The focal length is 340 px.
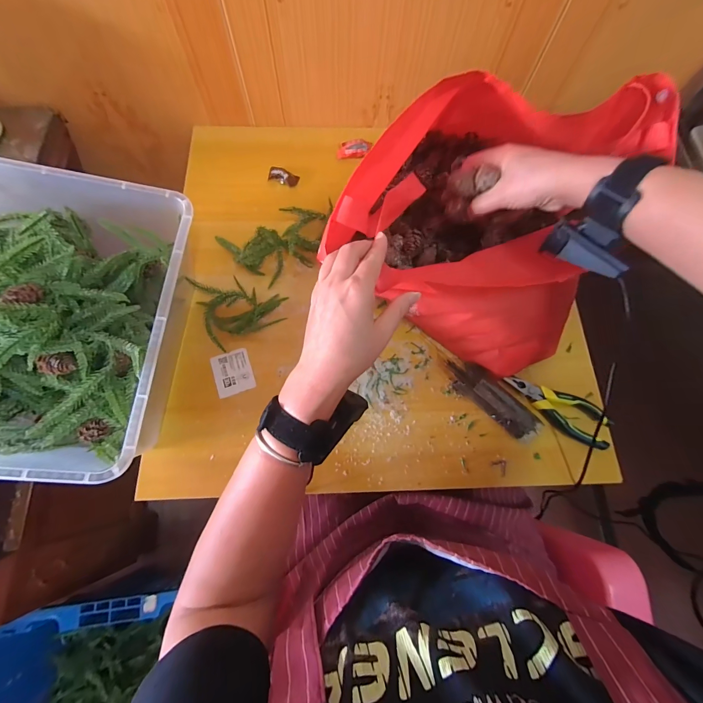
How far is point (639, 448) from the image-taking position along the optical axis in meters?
0.61

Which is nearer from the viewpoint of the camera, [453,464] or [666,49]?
[453,464]

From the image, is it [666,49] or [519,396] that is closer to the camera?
[519,396]

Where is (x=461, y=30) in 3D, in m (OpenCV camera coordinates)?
(0.153, -0.445, 0.466)

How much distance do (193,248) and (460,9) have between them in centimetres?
48.5

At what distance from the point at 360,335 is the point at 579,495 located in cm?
80.0

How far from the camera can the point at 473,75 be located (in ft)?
0.96

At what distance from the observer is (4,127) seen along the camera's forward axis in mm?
536

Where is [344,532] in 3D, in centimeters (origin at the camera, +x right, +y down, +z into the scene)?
(-0.9, 23.3, 43.2)

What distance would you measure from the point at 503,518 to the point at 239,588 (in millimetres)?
339

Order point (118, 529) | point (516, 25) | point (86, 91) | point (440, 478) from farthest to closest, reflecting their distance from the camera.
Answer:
point (118, 529), point (86, 91), point (516, 25), point (440, 478)

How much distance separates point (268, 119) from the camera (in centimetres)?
58.1

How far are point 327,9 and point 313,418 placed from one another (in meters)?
0.53

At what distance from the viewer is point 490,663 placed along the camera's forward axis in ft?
0.61

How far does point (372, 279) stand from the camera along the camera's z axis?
272 mm

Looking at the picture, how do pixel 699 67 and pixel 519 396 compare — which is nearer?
pixel 519 396

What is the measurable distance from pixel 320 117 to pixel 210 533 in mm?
635

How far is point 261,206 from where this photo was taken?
537mm

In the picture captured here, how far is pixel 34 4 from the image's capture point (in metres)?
0.43

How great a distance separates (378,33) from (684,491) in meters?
0.84

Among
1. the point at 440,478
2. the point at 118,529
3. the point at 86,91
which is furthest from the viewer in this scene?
the point at 118,529

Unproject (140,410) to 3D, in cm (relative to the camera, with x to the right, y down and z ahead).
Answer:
(-18.6, 5.2, 29.6)

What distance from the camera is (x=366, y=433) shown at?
429 millimetres
